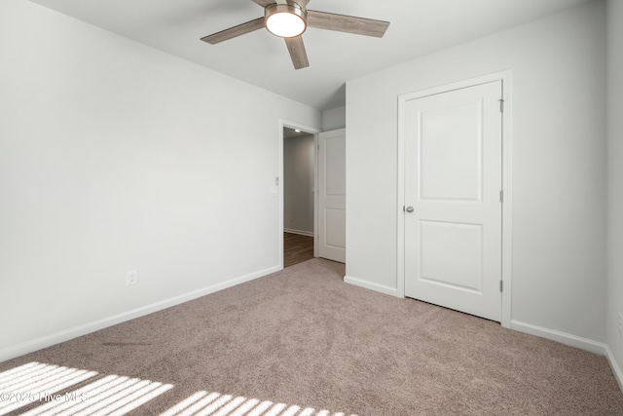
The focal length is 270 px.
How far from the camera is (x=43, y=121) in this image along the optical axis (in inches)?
73.9

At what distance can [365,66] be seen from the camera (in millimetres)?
2758

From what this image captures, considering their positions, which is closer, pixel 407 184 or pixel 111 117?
pixel 111 117

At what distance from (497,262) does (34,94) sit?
3.63m

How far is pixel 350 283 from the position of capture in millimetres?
3164

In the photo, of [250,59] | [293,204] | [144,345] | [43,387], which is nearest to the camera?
[43,387]

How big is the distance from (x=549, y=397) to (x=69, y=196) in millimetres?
3251

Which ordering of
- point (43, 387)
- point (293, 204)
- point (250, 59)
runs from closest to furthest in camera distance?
point (43, 387) → point (250, 59) → point (293, 204)

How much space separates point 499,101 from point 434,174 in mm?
738

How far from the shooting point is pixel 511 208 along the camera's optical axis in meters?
2.13

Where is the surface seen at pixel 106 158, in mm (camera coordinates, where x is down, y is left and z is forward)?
(-395, 1629, 2166)

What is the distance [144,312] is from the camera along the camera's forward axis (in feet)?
7.86

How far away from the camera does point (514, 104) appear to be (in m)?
2.10

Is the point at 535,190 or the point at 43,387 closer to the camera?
the point at 43,387

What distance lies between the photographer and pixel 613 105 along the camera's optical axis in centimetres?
164

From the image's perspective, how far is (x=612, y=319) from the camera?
1.69 metres

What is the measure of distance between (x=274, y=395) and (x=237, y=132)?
259cm

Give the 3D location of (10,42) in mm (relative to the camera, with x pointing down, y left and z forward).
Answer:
(-1063, 1936, 1751)

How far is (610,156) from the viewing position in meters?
1.70

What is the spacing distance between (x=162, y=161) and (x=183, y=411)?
6.54 ft

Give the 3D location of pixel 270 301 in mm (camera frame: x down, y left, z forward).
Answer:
(918, 406, 2676)

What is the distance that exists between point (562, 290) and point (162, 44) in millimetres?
3726

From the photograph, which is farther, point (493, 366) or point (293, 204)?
point (293, 204)
